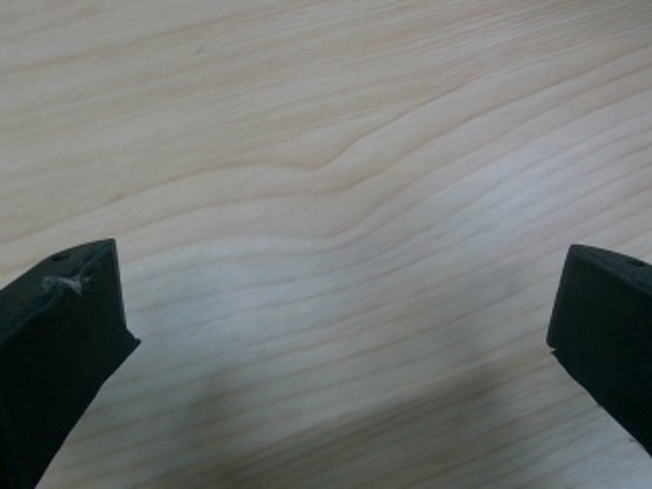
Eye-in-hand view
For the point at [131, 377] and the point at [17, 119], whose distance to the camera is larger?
the point at [17, 119]
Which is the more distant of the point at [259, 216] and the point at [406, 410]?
the point at [259, 216]
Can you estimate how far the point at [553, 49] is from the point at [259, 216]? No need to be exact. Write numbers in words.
twelve centimetres
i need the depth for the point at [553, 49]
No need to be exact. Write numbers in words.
sixteen centimetres
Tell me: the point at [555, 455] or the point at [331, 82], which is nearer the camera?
the point at [555, 455]
